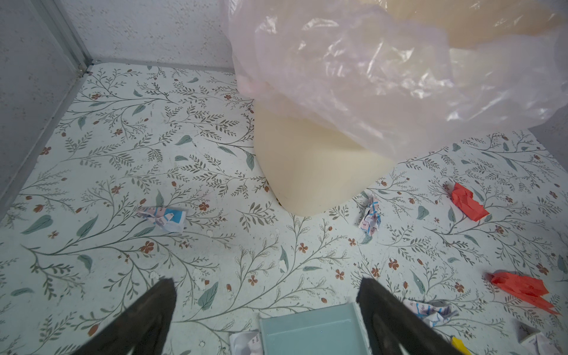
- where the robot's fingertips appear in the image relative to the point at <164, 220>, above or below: below
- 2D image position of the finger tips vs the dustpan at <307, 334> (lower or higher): higher
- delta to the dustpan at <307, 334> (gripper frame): right 5.4 cm, down 19.6 cm, forward 8.1 cm
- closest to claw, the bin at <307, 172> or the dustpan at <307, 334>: the bin
